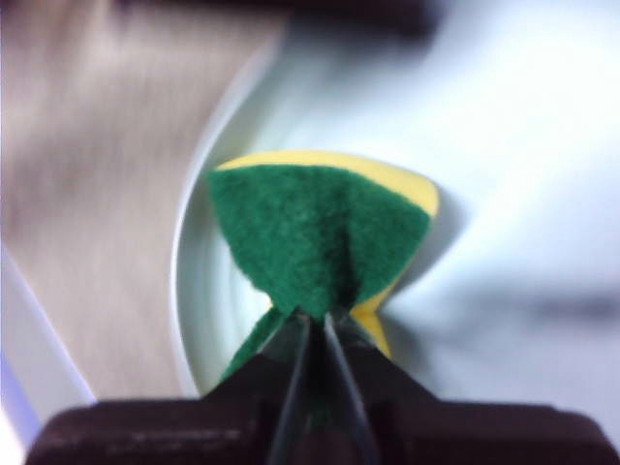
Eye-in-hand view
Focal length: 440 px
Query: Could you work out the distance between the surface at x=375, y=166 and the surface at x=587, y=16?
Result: Roughly 9.6 centimetres.
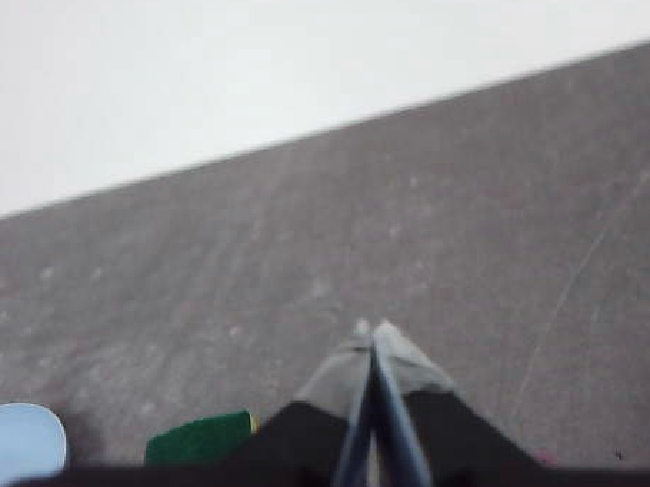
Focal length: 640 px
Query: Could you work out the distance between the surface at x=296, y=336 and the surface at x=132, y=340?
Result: Roughly 16.2 centimetres.
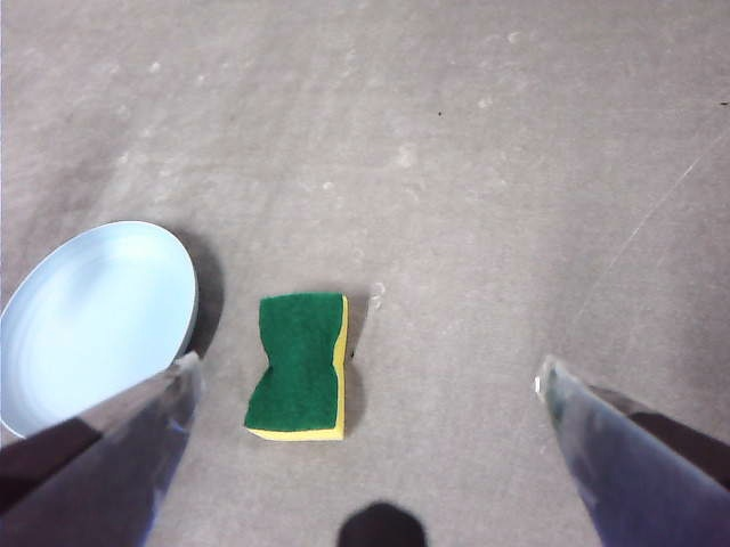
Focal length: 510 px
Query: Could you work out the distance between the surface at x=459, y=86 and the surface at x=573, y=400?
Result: Roughly 42.1 centimetres.
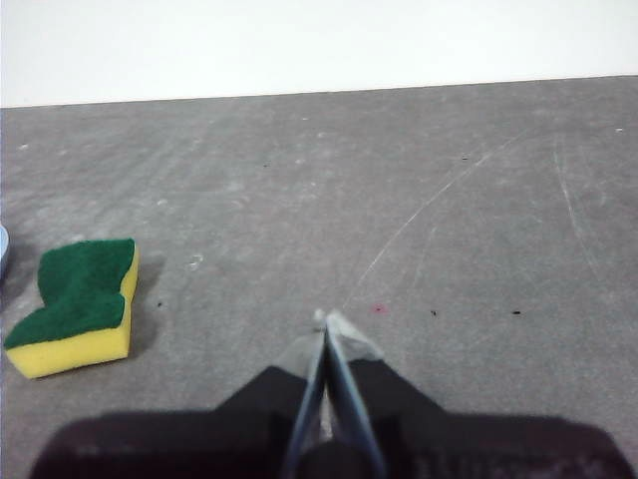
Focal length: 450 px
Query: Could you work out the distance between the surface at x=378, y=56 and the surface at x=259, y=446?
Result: Roughly 73.5 centimetres.
